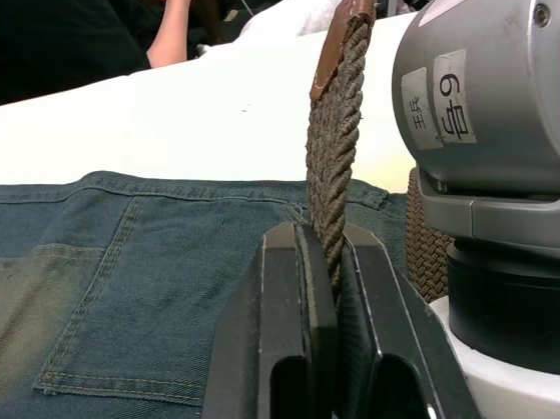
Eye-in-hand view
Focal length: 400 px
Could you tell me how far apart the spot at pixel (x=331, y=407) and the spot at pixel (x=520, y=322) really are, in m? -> 0.051 metres
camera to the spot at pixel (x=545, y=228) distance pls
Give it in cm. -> 8.0 centimetres
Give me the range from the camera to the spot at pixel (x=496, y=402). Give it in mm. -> 83 millimetres
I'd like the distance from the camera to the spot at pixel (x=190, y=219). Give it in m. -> 0.307 metres
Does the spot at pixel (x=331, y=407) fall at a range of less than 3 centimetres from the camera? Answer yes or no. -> no
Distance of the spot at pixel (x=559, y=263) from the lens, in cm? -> 8.1 centimetres
